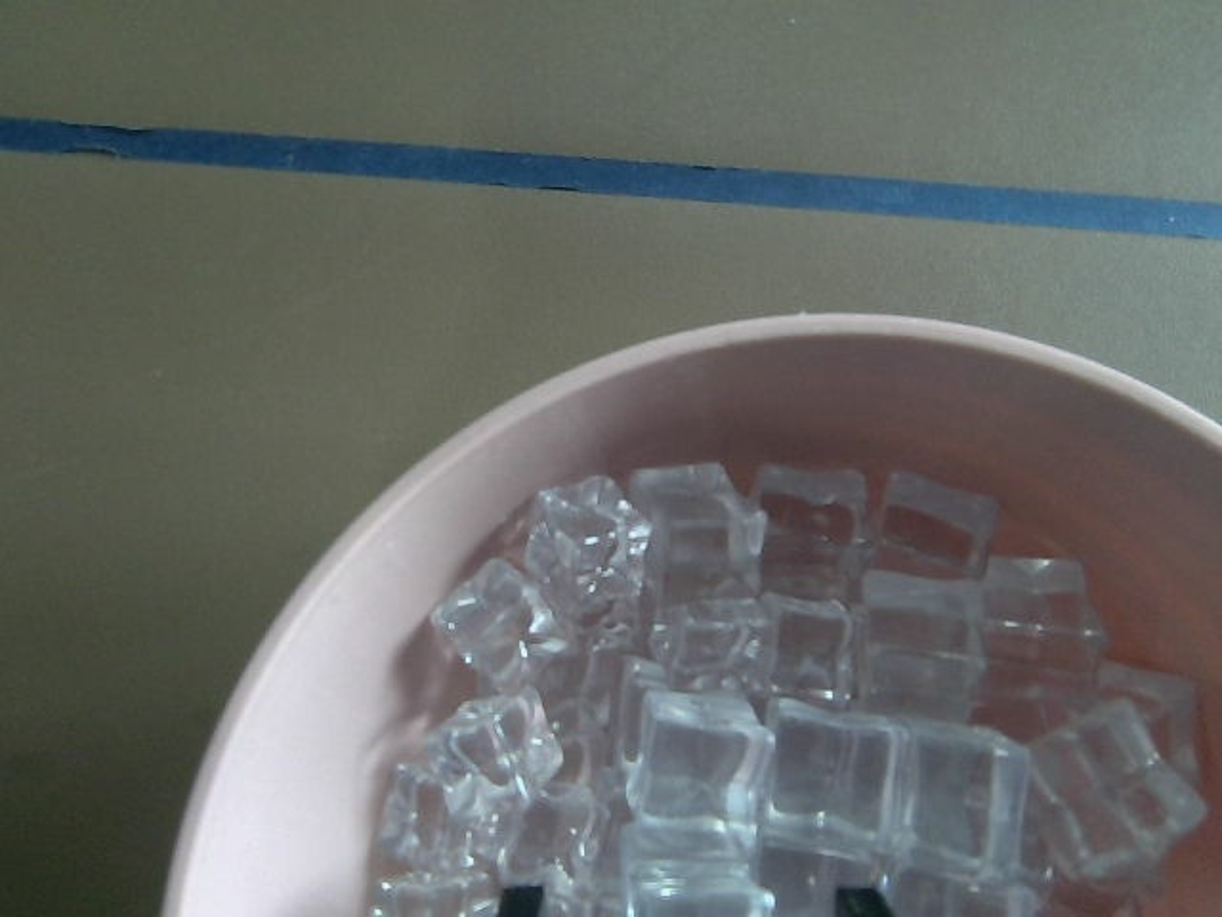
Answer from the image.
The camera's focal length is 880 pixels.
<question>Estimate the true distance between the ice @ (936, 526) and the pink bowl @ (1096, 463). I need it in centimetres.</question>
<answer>3.7 centimetres</answer>
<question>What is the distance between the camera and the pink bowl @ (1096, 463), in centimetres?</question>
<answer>15.3 centimetres</answer>
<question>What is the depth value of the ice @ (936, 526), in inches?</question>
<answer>7.2 inches</answer>
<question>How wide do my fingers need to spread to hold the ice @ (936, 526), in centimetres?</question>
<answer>2.2 centimetres</answer>
